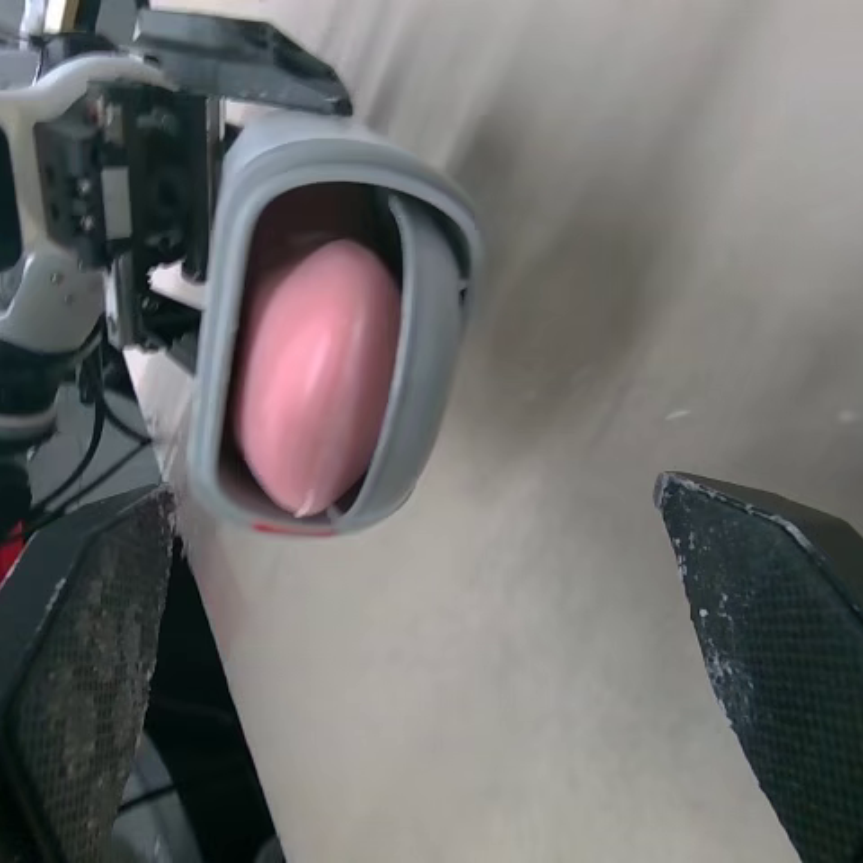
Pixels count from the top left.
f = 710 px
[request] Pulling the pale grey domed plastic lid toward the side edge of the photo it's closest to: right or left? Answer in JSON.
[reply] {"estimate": "left"}
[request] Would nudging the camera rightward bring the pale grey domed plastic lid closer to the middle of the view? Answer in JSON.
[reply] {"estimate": "no"}
